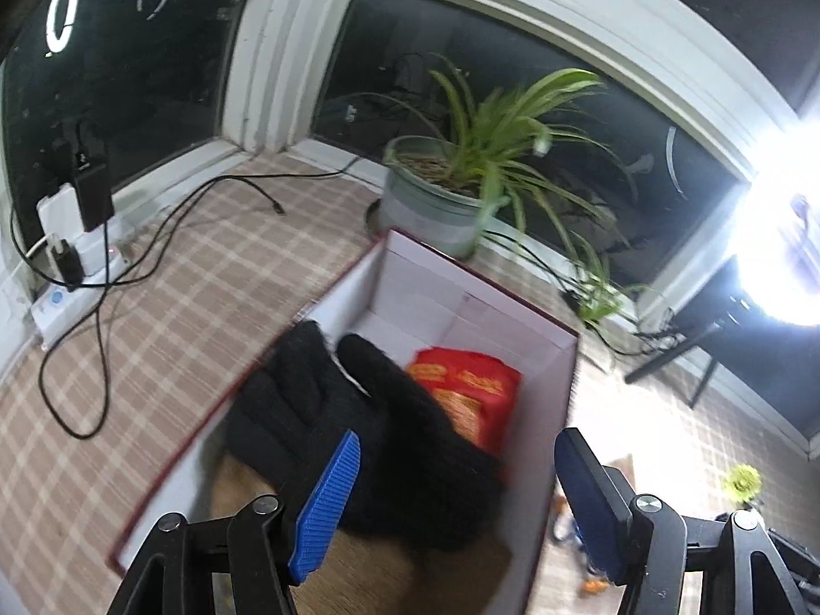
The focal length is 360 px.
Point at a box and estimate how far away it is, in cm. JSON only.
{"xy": [557, 395], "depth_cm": 25.8}
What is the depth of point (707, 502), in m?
0.37
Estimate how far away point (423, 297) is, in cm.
31.6
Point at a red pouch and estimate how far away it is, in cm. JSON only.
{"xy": [470, 389], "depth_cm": 27.2}
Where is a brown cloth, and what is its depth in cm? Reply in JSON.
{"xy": [395, 593], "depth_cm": 17.4}
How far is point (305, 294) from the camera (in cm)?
32.7
